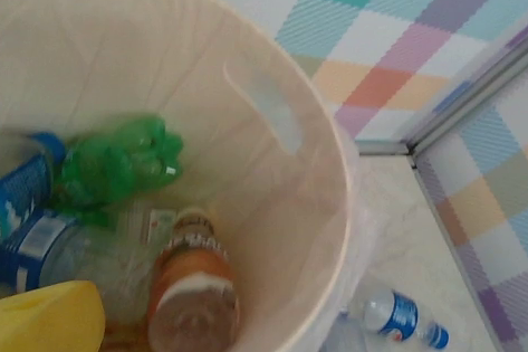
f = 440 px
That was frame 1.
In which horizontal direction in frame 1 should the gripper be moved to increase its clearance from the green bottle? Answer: right
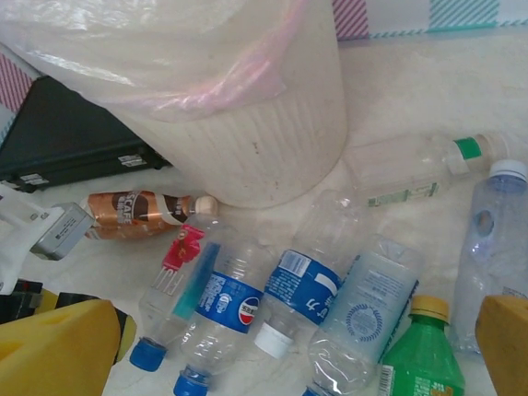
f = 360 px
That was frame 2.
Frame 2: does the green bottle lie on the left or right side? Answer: right
